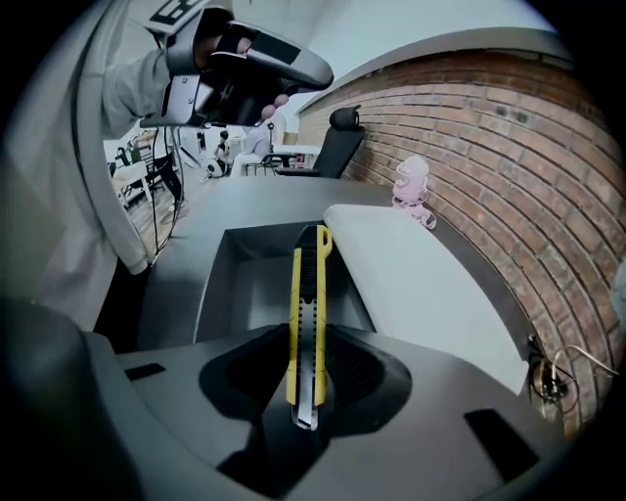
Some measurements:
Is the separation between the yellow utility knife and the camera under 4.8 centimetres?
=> No.
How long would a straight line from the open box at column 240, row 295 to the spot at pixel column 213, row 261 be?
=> Roughly 5.4 centimetres.
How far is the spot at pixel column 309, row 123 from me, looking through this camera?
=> Roughly 210.2 centimetres.
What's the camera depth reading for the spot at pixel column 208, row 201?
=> Roughly 32.8 centimetres.
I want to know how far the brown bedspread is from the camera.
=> I don't see the brown bedspread anywhere in the frame.
